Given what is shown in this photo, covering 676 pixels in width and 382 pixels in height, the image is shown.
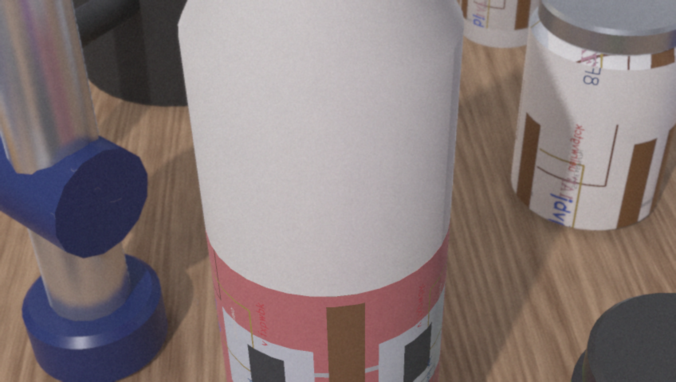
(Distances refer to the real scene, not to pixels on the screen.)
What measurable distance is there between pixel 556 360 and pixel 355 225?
236mm

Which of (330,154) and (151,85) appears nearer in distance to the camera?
(330,154)

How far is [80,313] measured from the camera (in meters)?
0.463

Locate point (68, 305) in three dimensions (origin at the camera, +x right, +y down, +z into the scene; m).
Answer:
(-0.131, 0.056, 0.460)

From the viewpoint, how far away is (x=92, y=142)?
41.5 cm

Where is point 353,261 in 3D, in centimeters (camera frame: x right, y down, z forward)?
(0.5, 2.2, 29.8)

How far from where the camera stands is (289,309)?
0.313m

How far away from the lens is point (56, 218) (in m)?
0.403

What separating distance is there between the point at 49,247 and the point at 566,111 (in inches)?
10.93

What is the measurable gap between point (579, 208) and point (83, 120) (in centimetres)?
28.9

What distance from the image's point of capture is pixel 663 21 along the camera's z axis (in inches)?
19.12

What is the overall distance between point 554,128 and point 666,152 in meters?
0.070

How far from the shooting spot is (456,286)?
1.736 feet

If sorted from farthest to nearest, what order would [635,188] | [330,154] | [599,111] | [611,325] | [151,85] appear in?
1. [151,85]
2. [635,188]
3. [599,111]
4. [611,325]
5. [330,154]

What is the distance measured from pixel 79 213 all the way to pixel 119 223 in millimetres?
26

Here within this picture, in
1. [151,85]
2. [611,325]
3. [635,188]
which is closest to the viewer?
[611,325]

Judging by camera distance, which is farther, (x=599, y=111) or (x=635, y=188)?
(x=635, y=188)

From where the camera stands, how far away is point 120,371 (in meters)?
0.473

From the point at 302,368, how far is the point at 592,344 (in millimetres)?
100

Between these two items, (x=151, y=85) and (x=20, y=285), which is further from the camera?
(x=151, y=85)

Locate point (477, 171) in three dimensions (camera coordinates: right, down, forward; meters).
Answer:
(0.090, -0.013, 0.611)

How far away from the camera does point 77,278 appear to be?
0.448 m

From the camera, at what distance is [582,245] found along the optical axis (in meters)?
0.554
